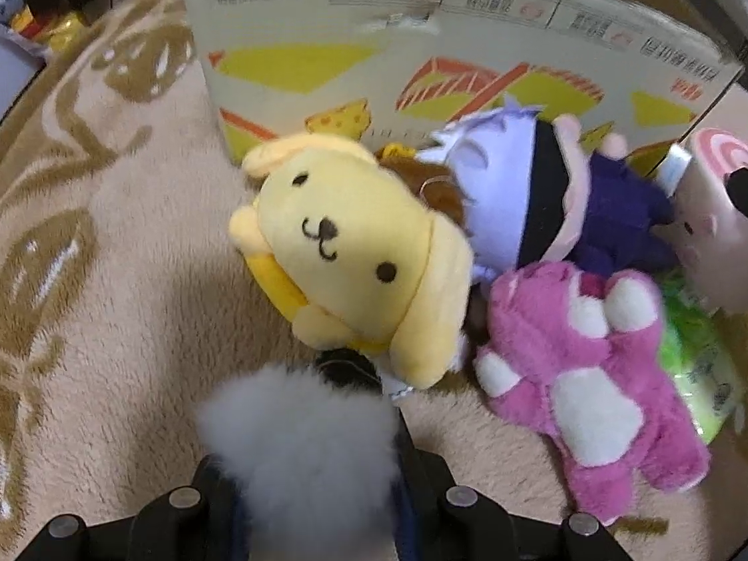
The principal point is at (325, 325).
Operator: Using a camera-centered coordinate system with x right, y down, z forward, where is the plush doll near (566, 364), in m?
Robot: (0.087, 0.018, 0.127)
Operator: Where would the yellow plush be in the camera's coordinate system (x right, y down, z forward)? Give x, y, z in m.
Robot: (0.013, -0.014, 0.127)
